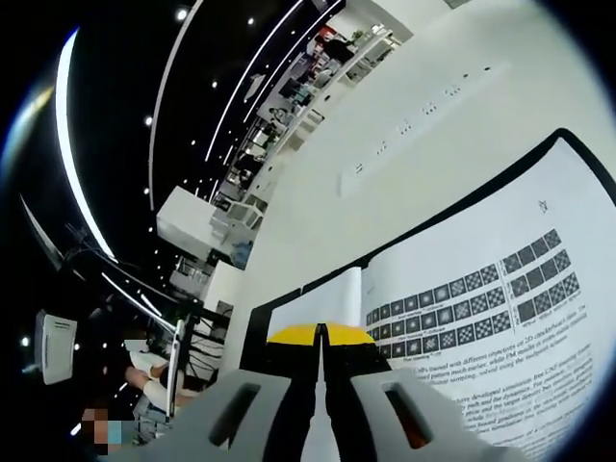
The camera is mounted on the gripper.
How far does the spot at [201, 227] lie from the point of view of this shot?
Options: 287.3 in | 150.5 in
150.5 in
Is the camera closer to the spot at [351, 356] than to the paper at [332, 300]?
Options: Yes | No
Yes
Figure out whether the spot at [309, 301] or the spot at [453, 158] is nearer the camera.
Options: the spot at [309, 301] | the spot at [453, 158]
the spot at [453, 158]
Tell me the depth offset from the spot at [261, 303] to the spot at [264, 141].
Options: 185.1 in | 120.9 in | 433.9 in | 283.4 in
185.1 in
